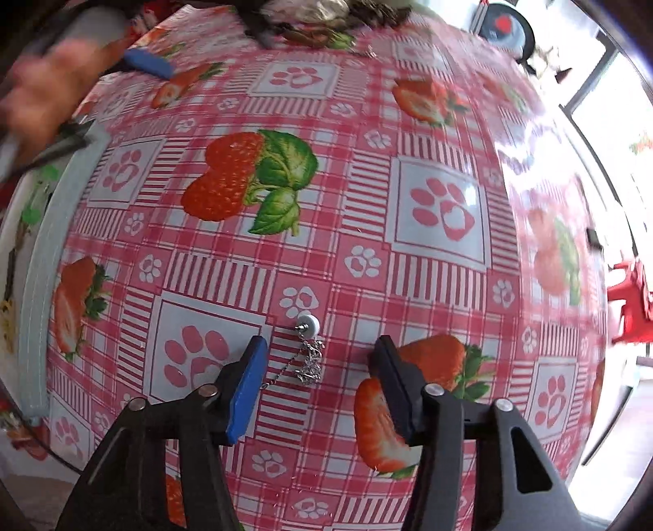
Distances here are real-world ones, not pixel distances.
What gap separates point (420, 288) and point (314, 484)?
0.413 feet

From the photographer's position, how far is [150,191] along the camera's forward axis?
14.5cm

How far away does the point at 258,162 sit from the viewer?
149 millimetres

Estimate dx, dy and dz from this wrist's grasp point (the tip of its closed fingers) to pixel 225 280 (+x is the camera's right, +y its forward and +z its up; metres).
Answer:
(-0.053, 0.002, 0.036)

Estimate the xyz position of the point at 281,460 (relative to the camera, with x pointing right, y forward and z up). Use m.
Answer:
(-0.021, 0.109, -0.098)

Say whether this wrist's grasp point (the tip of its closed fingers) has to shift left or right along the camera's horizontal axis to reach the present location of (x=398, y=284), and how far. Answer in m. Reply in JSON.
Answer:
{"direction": "right", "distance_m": 0.042}

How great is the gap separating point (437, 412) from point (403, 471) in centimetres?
8.2

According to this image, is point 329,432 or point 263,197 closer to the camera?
point 329,432

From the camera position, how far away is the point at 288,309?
0.128m

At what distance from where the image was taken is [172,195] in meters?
0.144

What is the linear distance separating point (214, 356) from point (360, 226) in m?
0.108

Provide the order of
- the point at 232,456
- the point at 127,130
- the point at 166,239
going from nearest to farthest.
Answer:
1. the point at 232,456
2. the point at 166,239
3. the point at 127,130

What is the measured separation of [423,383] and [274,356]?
0.245 ft

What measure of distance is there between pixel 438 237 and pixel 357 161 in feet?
0.233

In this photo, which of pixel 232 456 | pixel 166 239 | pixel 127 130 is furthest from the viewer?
pixel 127 130

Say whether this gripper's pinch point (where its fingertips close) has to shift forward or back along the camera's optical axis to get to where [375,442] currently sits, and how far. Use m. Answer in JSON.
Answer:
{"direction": "back", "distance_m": 0.018}

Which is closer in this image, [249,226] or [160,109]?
[249,226]

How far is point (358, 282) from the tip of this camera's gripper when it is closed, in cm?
4.0

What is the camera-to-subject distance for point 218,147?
15.3 cm

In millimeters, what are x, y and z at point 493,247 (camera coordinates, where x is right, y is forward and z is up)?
(116, 138, 21)

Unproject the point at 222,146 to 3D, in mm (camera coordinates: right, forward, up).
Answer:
(-70, 153, 95)

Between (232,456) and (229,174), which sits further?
(229,174)

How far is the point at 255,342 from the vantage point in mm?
107

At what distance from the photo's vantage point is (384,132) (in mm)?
158

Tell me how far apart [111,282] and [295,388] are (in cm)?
14.3

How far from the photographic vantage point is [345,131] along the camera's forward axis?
0.157 metres

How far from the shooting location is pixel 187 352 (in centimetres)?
12.2
